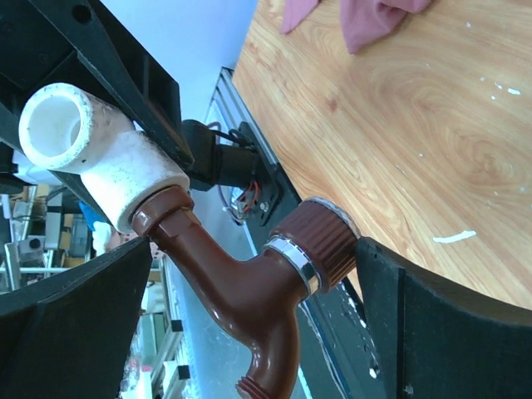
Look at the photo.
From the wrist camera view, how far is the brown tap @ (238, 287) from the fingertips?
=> Around 1.9 centimeters to the brown tap @ (238, 287).
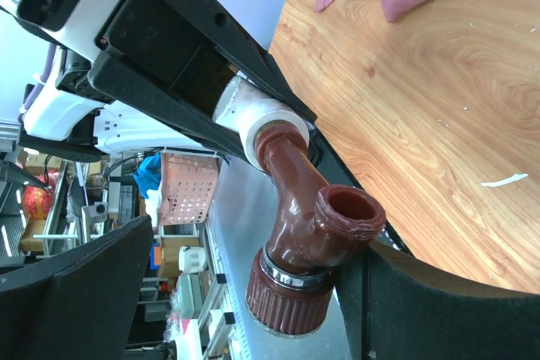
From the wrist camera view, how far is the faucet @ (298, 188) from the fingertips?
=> Around 4.2 centimeters to the faucet @ (298, 188).
